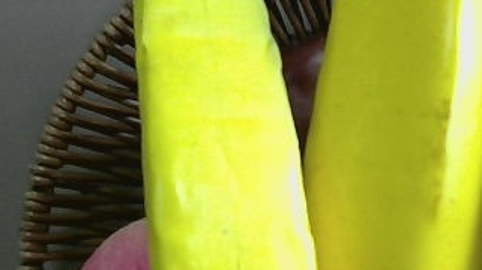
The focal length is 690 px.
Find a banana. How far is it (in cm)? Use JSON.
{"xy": [233, 245], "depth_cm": 13.9}
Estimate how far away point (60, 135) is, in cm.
22.3
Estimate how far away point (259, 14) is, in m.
0.169
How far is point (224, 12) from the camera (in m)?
0.164
